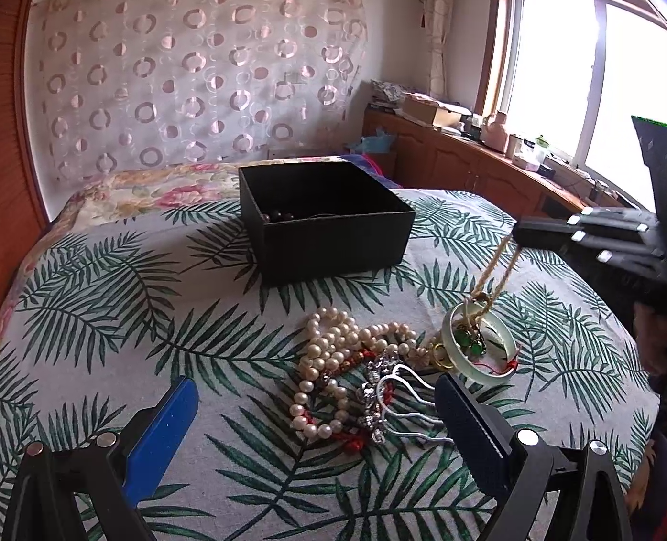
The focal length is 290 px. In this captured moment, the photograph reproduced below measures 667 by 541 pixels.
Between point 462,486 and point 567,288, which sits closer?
point 462,486

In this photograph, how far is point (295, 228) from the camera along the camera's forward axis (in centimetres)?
20.2

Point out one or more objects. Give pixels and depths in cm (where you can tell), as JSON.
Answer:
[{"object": "black cardboard box", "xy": [326, 227], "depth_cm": 21.2}, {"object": "pale green jade bangle", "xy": [479, 341]}, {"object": "thin gold bead chain", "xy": [501, 285]}]

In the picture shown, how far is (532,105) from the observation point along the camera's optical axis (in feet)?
4.477

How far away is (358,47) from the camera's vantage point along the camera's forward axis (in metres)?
1.732

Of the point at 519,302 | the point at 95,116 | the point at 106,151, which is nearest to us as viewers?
the point at 519,302

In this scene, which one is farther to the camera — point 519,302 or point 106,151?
point 106,151

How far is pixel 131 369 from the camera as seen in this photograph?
0.149m

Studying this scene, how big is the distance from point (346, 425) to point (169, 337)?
0.130 meters

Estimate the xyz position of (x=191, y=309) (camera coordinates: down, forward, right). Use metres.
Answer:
(0.028, 0.199, -0.105)

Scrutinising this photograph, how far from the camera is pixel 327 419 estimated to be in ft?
0.489

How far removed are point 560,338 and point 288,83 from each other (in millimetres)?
2116

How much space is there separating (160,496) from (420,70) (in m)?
2.527

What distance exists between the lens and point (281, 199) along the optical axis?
1.008 feet

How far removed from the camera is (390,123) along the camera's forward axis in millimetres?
1899

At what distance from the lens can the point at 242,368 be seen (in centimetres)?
16.8

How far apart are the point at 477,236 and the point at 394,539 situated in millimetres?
353

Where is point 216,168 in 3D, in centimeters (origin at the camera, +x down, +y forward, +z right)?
(-48.0, 122.8, -53.2)
